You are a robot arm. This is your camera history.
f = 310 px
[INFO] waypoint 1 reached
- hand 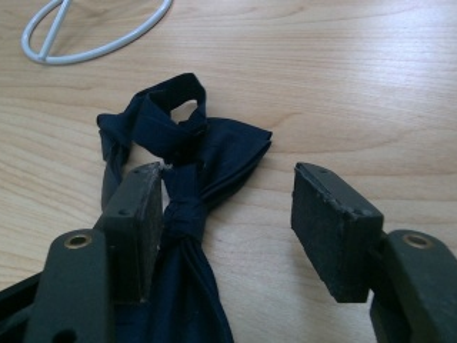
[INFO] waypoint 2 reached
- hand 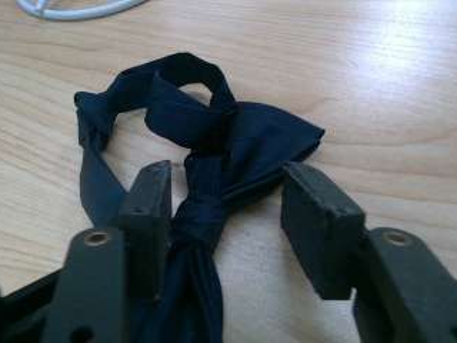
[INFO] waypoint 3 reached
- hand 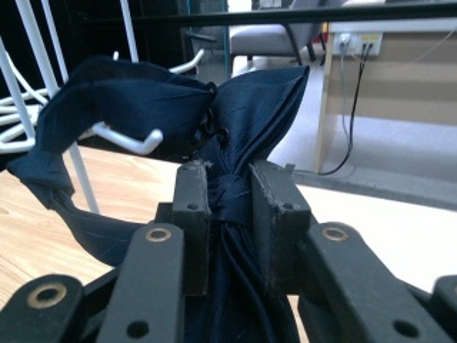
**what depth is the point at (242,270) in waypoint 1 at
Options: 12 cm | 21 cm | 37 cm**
12 cm

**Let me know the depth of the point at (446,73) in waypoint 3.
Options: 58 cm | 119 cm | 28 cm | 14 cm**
119 cm

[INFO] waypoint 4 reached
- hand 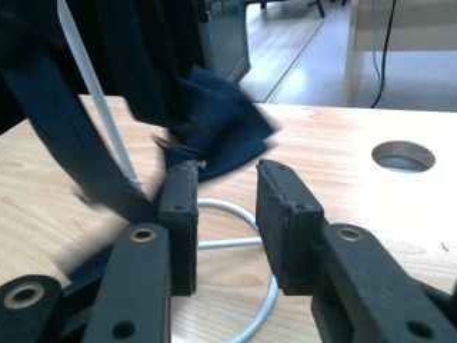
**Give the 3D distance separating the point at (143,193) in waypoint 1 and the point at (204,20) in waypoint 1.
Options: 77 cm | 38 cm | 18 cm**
18 cm

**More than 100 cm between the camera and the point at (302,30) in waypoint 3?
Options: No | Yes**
Yes

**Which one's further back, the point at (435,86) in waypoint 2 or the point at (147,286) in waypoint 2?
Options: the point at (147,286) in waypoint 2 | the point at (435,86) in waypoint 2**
the point at (435,86) in waypoint 2

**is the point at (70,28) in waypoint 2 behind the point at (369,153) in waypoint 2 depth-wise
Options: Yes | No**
Yes

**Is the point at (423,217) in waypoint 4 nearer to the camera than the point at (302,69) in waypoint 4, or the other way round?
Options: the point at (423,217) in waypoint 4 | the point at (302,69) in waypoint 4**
the point at (423,217) in waypoint 4

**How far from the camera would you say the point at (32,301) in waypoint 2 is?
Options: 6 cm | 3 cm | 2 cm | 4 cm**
6 cm

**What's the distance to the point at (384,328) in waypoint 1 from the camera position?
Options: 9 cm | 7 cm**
7 cm

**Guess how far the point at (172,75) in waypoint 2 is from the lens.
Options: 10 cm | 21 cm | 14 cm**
14 cm

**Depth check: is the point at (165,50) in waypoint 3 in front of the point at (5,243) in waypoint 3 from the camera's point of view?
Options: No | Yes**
No

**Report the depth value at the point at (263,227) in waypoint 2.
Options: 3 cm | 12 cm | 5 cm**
12 cm

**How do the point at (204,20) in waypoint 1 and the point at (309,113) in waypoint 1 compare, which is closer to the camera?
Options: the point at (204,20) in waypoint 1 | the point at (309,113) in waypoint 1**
the point at (309,113) in waypoint 1

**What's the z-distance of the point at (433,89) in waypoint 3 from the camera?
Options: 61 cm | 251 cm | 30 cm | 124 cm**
124 cm

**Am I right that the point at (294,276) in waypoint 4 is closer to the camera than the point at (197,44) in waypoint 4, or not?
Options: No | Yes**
Yes

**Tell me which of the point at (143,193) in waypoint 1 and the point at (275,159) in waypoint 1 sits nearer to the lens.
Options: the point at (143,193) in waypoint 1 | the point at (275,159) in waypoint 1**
the point at (143,193) in waypoint 1

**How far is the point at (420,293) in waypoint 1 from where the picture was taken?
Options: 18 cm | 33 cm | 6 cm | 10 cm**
6 cm

